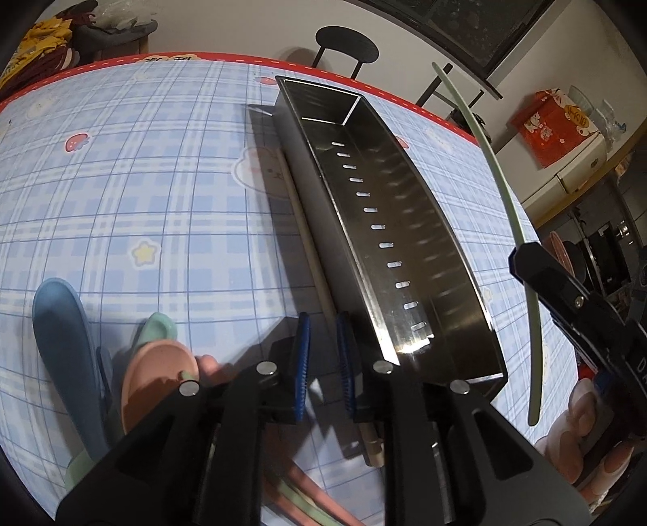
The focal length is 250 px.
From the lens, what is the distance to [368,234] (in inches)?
7.06

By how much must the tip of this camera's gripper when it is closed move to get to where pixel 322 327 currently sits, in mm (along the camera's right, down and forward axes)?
(0, 2, 4)

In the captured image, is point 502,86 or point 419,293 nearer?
point 419,293

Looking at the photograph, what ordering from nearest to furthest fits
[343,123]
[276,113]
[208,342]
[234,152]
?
[208,342] → [234,152] → [276,113] → [343,123]

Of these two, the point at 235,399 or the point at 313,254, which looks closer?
the point at 235,399

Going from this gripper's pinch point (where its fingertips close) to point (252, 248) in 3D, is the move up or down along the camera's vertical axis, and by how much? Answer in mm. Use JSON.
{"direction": "up", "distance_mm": 41}

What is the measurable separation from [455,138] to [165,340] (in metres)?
0.555

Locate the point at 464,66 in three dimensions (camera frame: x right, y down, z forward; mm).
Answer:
(780, -1066, 897)

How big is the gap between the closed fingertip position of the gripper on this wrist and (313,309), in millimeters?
11

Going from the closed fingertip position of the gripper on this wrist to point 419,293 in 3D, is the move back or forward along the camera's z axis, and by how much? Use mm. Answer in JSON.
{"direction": "forward", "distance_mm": 38}

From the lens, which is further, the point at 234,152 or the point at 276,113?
the point at 276,113

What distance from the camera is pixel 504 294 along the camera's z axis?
0.759 feet

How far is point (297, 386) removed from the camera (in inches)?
2.80

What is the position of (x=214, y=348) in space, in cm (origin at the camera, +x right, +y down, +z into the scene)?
(-5.3, 4.3, 10.6)

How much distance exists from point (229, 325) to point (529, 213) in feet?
6.487

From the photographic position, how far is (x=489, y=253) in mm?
253

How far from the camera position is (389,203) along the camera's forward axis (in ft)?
0.653

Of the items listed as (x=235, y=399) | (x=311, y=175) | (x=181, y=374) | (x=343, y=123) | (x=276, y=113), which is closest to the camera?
(x=235, y=399)

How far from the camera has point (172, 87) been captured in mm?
178

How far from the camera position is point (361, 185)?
20.2cm

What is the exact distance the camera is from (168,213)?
0.413 feet

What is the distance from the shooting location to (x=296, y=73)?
281 millimetres

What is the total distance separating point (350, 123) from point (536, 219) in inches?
77.95

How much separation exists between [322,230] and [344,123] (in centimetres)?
16.7

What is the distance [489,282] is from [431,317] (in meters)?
0.125

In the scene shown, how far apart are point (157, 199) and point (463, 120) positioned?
1.331m

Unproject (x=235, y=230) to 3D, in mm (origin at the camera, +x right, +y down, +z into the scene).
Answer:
(-52, -17, 139)
